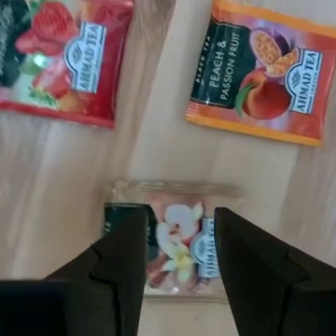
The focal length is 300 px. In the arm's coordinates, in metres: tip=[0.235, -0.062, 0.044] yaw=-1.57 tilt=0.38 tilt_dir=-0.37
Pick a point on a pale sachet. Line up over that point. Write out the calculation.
Pale sachet: at (176, 254)
Spot straight below the gripper: (161, 207)
Offset right in the image ≈ 0.009 m
Offset up in the image ≈ -0.027 m
Image right, in the arm's axes = (cos(yaw), sin(yaw)) = (cos(-1.57), sin(-1.57)) = (0.001, -1.000)
Image up, in the arm's axes = (-sin(yaw), cos(yaw)) = (1.000, 0.001)
Move = offset right * image right + offset up * image up = 0.009 * (0.001, -1.000) + (-0.027) * (1.000, 0.001) = (-0.027, -0.009) m
Goal = tip + move = (0.235, -0.062) + (-0.027, -0.009) = (0.208, -0.071) m
Length of the move = sqrt((-0.027)^2 + (-0.009)^2) = 0.028 m
Already lined up (within 0.02 m)? 0.028 >= 0.02, so no
